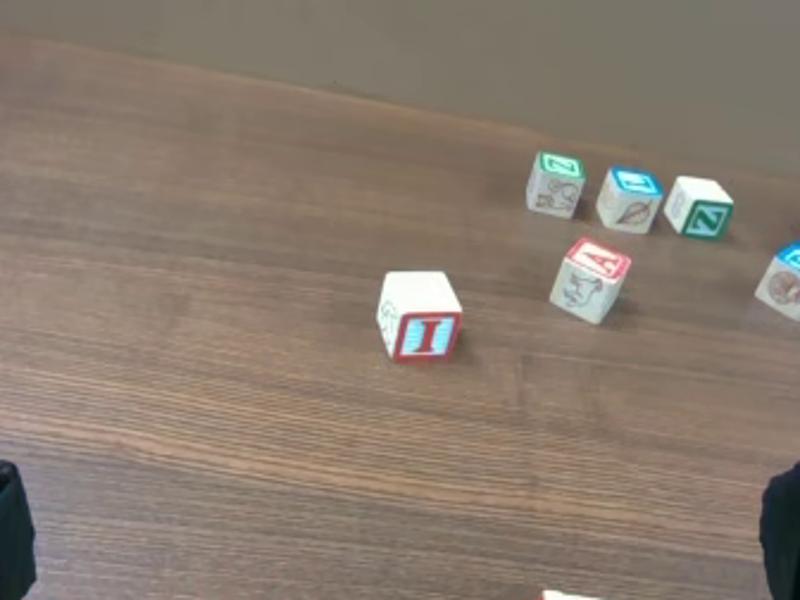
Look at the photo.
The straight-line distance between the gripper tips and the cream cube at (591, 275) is 326 millimeters.
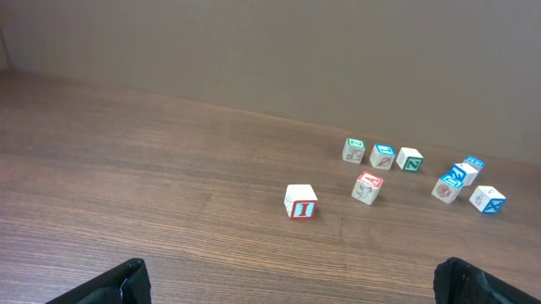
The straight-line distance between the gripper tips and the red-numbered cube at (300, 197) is 256 millimeters.
